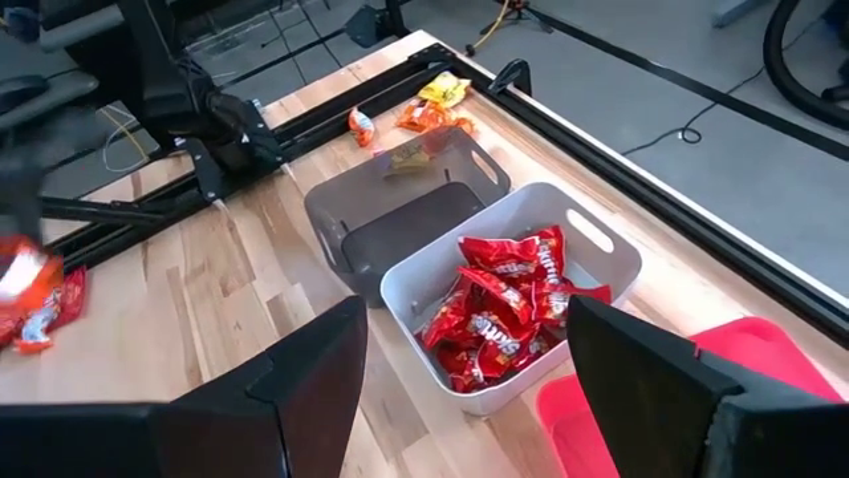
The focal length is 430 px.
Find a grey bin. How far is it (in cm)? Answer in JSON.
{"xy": [378, 213], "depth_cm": 54.6}
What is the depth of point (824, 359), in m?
0.347
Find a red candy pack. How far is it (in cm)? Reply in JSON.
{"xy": [479, 276], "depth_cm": 37.5}
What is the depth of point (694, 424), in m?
0.062
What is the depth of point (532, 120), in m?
0.587
